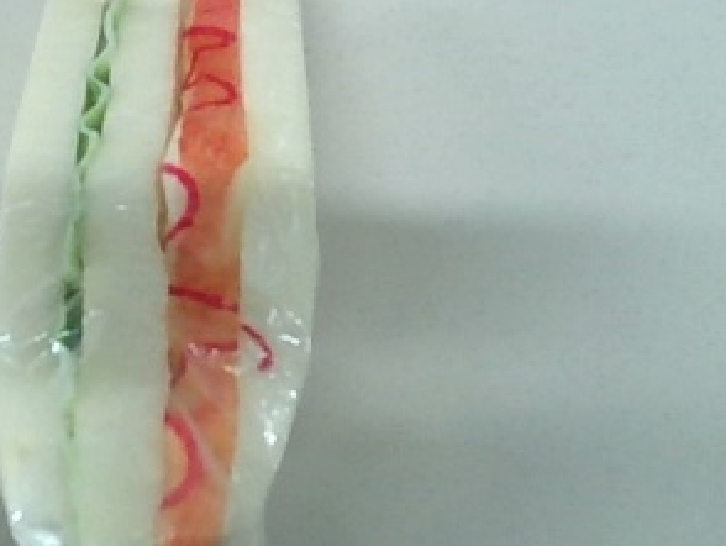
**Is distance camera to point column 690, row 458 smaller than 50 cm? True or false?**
true

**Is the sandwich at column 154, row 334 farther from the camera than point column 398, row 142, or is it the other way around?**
Looks like point column 398, row 142.

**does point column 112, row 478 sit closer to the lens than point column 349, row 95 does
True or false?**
true

